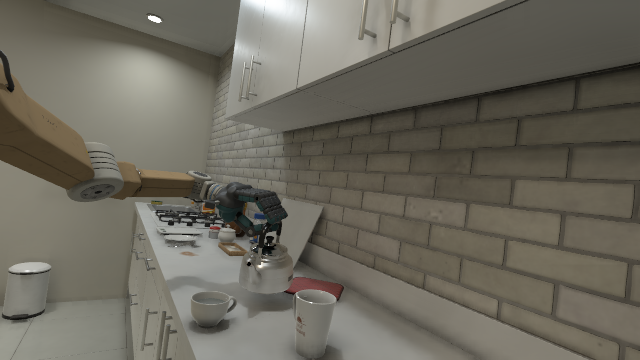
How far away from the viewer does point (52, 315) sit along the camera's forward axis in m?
2.532

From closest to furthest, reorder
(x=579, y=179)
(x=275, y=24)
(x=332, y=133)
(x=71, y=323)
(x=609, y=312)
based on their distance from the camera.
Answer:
(x=609, y=312) < (x=579, y=179) < (x=275, y=24) < (x=332, y=133) < (x=71, y=323)

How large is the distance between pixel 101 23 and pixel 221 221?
2118 mm

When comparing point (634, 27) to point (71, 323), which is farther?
point (71, 323)

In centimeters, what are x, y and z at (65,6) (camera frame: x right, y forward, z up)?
(-213.1, 269.2, 145.3)

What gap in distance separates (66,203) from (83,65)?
120.3cm

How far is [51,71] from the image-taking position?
267.9 centimetres

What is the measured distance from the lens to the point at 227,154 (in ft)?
8.988

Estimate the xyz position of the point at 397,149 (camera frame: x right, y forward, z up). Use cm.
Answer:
(25.5, 105.9, 10.0)

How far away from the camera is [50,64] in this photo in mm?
2674

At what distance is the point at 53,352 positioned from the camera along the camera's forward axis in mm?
2059

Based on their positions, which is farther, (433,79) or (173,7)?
(173,7)

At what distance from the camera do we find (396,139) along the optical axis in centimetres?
106.8

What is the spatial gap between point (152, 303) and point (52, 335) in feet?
4.753

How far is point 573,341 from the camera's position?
610 millimetres

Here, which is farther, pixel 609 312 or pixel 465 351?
pixel 465 351

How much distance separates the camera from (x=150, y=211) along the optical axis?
8.255 feet

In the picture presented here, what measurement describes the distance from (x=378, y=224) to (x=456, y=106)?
446mm

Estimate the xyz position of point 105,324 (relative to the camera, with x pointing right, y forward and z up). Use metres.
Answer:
(-1.664, 2.495, -1.121)

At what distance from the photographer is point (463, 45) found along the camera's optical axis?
1.954 ft

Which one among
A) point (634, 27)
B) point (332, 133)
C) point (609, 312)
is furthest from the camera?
point (332, 133)

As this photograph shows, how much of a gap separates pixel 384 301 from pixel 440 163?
461mm

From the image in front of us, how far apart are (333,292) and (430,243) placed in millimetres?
359
